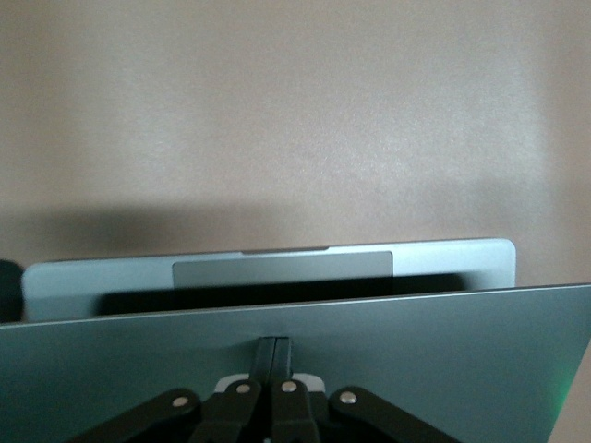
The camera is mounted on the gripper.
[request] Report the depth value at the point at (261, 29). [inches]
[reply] Approx. 8.3 in.
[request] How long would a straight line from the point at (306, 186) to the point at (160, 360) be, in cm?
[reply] Approx. 12.5 cm.
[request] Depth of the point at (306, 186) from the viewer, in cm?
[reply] Approx. 22.3 cm.
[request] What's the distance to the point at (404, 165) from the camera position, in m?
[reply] Approx. 0.227 m.
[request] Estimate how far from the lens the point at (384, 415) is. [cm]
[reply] Approx. 10.0 cm.
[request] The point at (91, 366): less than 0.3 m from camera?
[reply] Yep.
